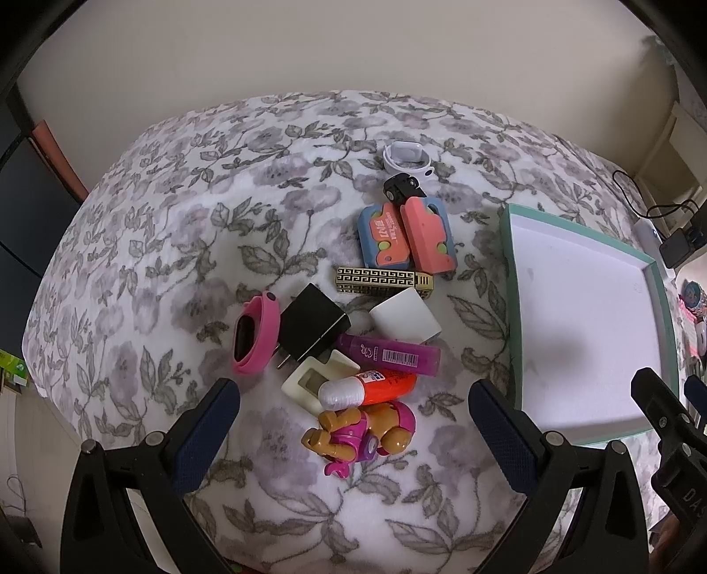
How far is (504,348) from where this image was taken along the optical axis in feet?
0.684

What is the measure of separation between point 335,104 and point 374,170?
0.712 ft

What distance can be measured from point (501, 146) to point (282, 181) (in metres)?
0.331

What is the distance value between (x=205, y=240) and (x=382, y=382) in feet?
0.815

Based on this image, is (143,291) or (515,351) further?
(143,291)

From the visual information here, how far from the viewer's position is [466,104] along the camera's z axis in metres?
0.384

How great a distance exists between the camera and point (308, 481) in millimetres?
174

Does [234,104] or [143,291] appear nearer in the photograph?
[143,291]

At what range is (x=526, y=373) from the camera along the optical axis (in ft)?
0.640

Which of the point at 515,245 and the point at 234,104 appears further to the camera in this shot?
the point at 234,104

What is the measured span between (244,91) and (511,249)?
24.47 inches

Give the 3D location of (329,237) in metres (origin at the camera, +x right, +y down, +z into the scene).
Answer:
(-0.022, -0.066, 0.264)

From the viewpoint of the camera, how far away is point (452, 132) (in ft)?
1.105

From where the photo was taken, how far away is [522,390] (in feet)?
0.537

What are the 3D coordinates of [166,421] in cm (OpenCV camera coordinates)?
(-17.5, 11.1, 19.5)

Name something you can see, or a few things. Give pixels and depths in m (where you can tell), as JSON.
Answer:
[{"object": "purple tube", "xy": [391, 355], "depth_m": 0.181}, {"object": "white case", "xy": [407, 159], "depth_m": 0.301}, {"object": "matte black plug adapter", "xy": [311, 326], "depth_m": 0.199}, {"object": "pink band", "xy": [254, 333]}, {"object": "white block", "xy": [407, 319], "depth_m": 0.198}, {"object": "plush floral blanket", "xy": [154, 247], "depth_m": 0.280}]

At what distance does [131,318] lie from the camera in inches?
9.48

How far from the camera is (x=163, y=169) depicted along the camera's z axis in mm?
361
